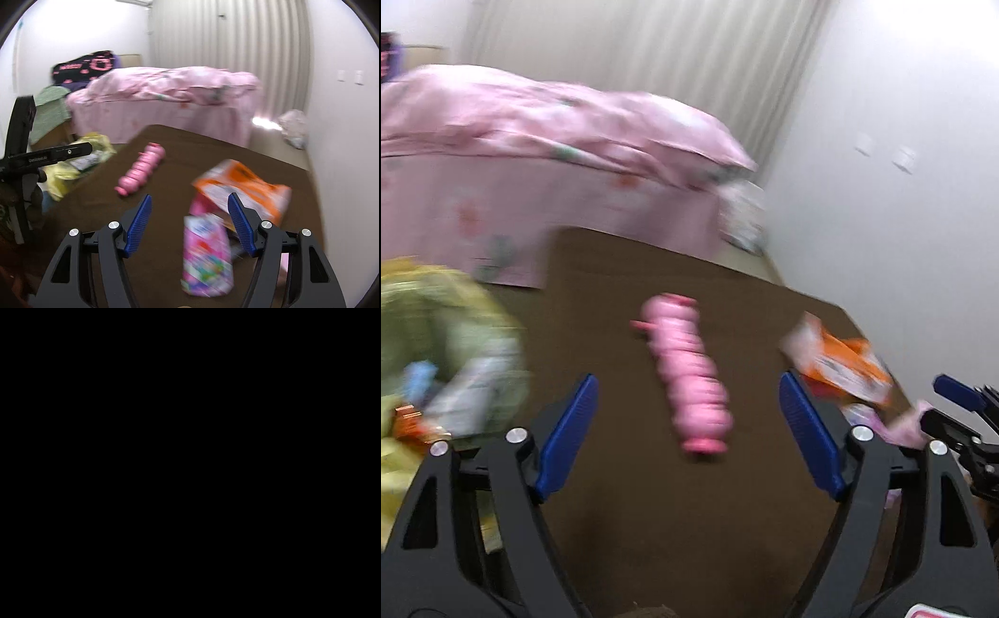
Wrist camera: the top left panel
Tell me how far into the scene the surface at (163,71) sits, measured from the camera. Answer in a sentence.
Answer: The depth of the surface at (163,71) is 776 millimeters.
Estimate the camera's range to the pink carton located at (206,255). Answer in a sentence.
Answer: The image puts the pink carton located at (206,255) at a depth of 154 millimeters.
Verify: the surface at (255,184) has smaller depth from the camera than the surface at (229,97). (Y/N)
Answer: Y.
